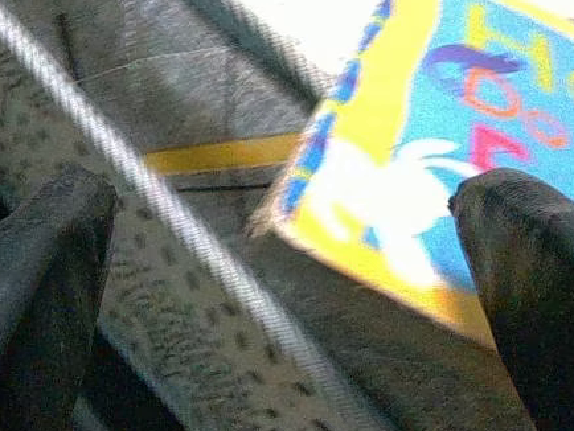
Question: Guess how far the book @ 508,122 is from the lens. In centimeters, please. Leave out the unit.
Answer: 14.8

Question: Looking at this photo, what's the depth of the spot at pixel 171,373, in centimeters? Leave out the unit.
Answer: 25.2

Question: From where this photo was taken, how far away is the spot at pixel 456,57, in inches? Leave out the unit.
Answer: 6.5

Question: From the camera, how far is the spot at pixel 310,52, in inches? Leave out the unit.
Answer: 6.5

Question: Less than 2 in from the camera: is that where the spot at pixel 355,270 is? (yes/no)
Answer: No.

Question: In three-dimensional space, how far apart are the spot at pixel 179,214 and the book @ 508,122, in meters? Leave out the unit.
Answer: 0.107

